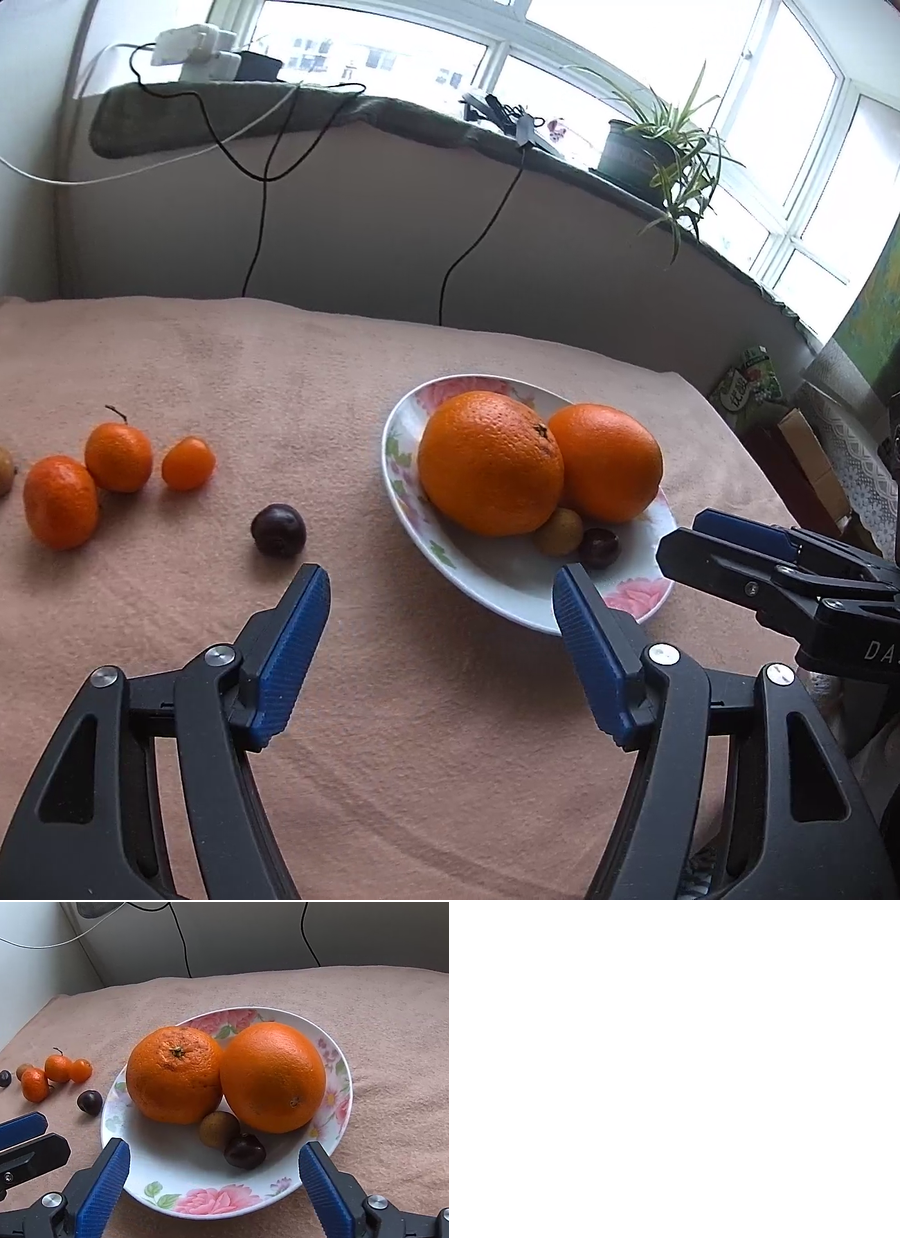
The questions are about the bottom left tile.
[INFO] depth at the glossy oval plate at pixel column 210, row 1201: 0.143 m.
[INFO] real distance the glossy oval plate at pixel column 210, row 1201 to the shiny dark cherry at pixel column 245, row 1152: 0.036 m.
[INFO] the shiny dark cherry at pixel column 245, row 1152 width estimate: 0.022 m.
